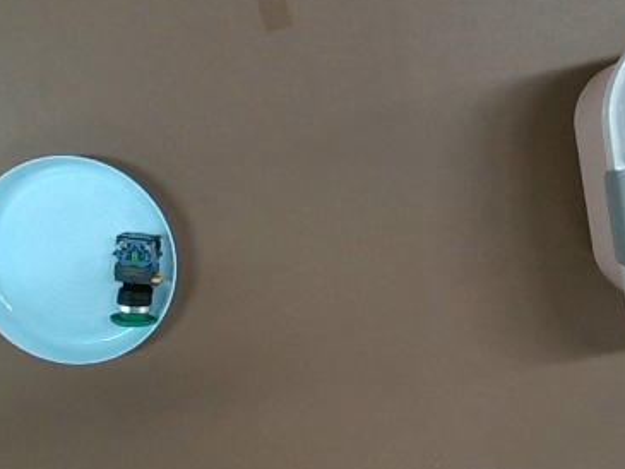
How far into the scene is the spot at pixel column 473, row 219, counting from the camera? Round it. 58 cm
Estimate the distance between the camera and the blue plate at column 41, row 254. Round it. 58 cm
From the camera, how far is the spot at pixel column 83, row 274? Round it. 59 cm
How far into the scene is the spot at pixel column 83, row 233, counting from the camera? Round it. 58 cm
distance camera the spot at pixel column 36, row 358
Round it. 60 cm
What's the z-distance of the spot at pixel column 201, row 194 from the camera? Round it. 58 cm
